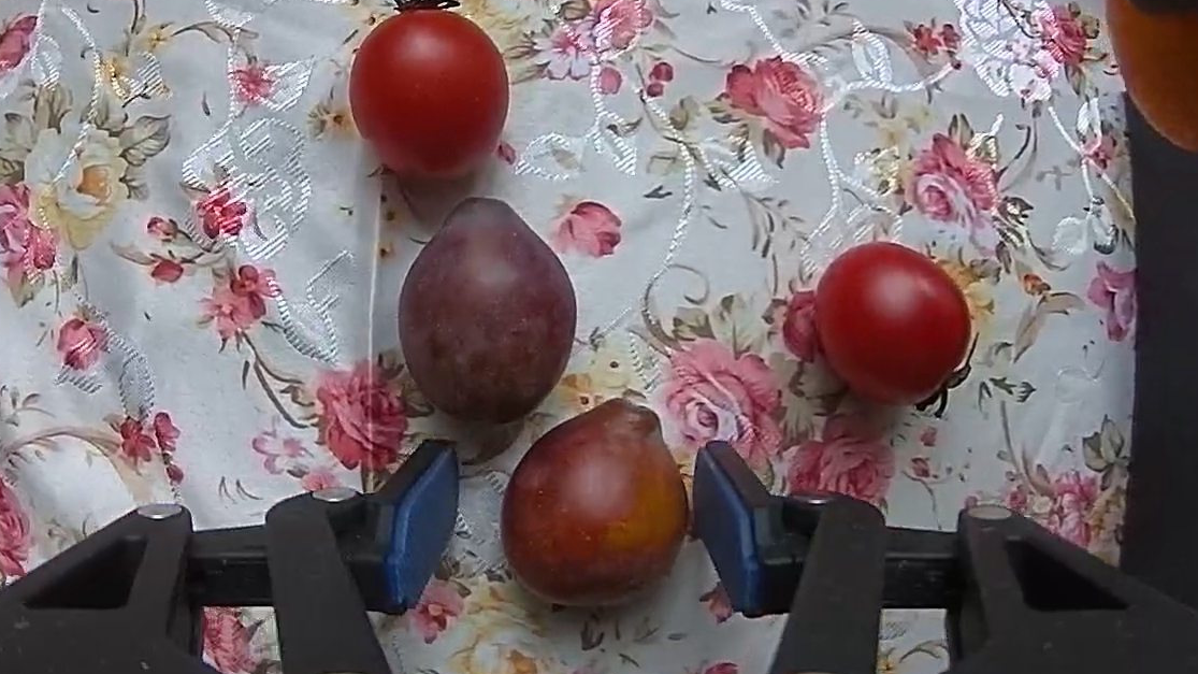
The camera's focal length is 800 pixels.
Edge to edge, the cherry tomato seen at (430, 92) spans 3 cm.
From the lens, the cherry tomato seen at (430, 92) is about 15 cm away.
